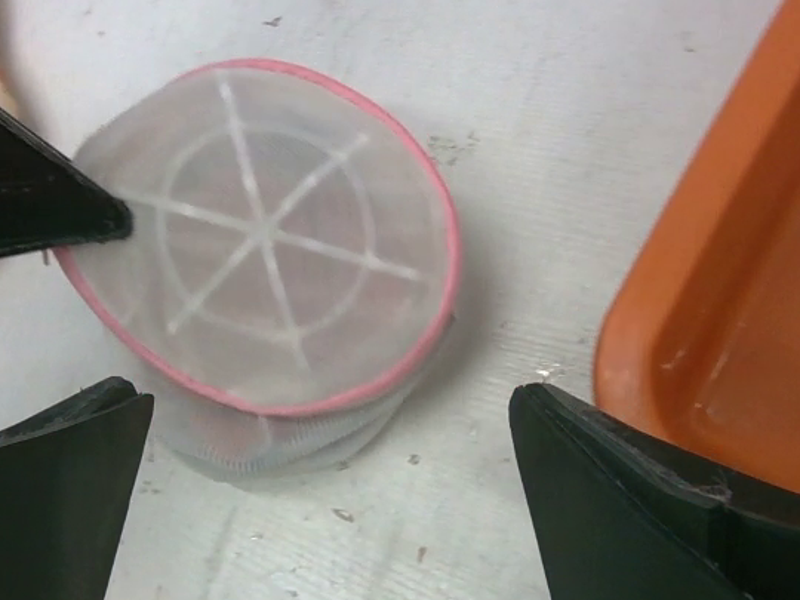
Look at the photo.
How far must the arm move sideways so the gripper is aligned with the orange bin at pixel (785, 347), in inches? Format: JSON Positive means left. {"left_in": -7.4}
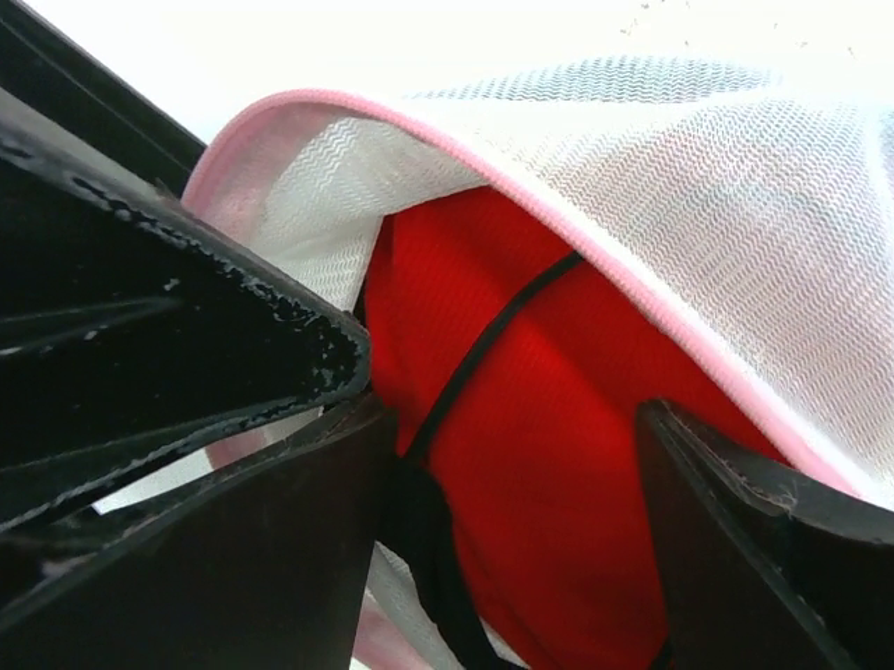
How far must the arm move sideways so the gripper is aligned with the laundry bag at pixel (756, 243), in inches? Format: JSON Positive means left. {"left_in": -2.1}
